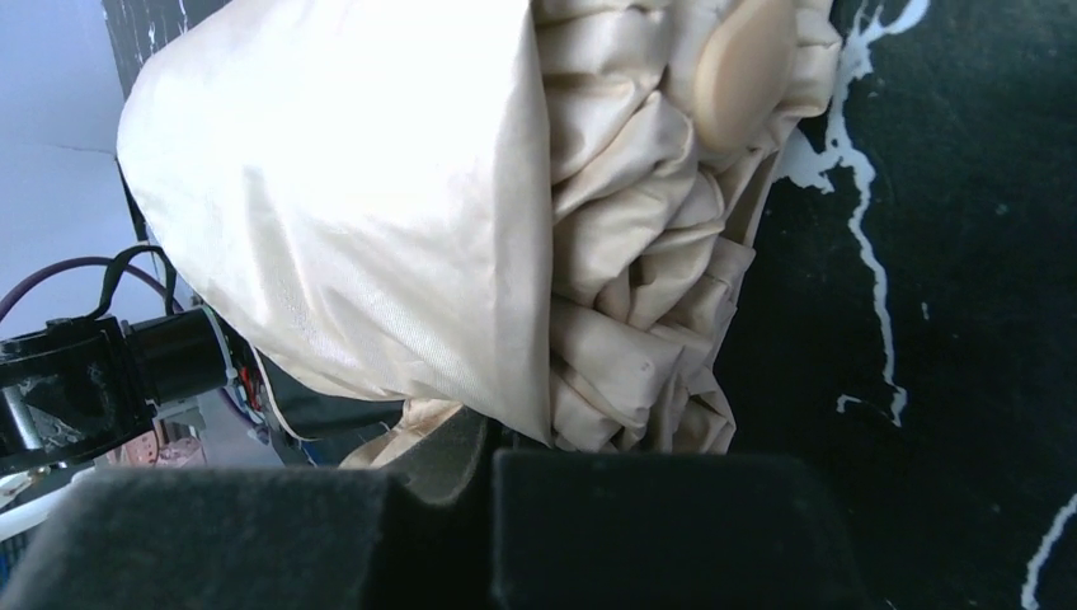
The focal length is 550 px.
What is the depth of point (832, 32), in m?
0.08
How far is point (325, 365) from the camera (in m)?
0.11
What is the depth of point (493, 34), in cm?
6.6
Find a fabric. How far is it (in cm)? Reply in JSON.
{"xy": [438, 197], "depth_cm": 7.3}
